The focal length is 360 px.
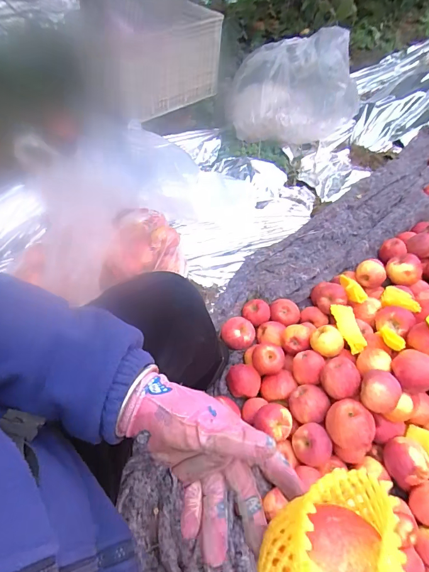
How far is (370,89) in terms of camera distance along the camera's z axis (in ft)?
6.882

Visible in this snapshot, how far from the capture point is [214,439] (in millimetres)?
264

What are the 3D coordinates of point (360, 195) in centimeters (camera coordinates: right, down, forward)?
(54.2, -33.7, 134.4)

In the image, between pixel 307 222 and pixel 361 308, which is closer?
pixel 361 308

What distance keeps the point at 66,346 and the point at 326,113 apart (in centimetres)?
137.4

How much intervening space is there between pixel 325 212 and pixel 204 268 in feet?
1.542

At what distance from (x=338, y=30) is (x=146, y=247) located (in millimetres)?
1058

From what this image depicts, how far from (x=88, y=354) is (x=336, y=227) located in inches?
41.77

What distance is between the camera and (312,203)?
4.255 ft

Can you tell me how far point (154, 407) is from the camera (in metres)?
0.289

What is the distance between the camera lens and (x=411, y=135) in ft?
5.360

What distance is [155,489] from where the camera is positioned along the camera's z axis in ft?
2.398

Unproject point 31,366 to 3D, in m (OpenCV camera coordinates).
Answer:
(-0.145, 0.064, 0.288)

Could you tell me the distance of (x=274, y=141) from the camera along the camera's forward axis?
1.443 meters

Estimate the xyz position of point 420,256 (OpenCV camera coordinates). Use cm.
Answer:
(62.8, -9.1, 110.5)

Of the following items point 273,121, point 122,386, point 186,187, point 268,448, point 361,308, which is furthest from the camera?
point 273,121

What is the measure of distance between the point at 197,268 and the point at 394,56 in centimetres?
202.1

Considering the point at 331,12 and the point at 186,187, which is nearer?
the point at 186,187

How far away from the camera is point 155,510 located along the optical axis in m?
0.711

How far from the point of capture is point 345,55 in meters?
1.282

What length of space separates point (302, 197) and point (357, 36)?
1500 mm

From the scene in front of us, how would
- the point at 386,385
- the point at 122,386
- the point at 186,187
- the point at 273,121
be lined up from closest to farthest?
the point at 122,386 → the point at 386,385 → the point at 186,187 → the point at 273,121

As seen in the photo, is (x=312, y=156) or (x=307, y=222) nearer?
(x=307, y=222)
